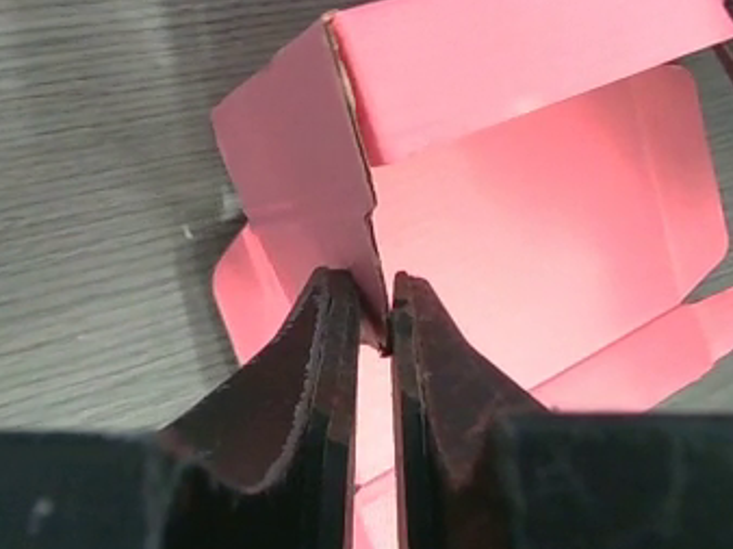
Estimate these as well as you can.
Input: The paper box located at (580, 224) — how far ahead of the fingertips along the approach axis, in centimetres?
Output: 6.4 cm forward.
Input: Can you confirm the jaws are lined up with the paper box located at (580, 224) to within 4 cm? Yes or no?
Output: no
